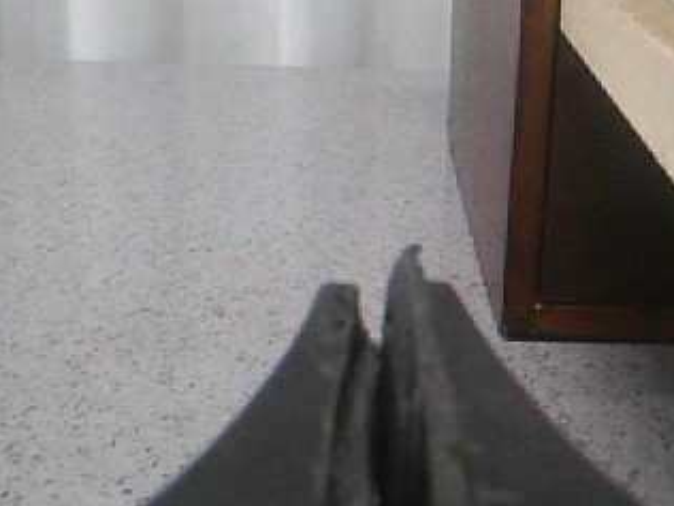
Input: Please report the distance between the lens and pixel column 28, row 410. Measure in inches.
Output: 13 inches
Input: Of the two, pixel column 427, row 88 and pixel column 662, row 212, which is closest to the camera?
Output: Pixel column 662, row 212
Input: Who's closer to the camera, pixel column 431, row 9 or pixel column 344, row 475?
Output: Pixel column 344, row 475
Input: Pixel column 282, row 227 is how far from the camera (inches)?
Output: 19 inches
Input: How far is pixel column 662, row 212 to pixel column 344, row 475 (inches)?
Output: 12 inches
Input: So how far is pixel column 431, row 9 from pixel column 427, row 88 (inches)?
Output: 3 inches
Input: Pixel column 28, row 410 and pixel column 282, row 227: distance (inches)?
Output: 7 inches
Input: How far into the scene is pixel column 135, row 434, counting from the camera (inches)?
Output: 13 inches
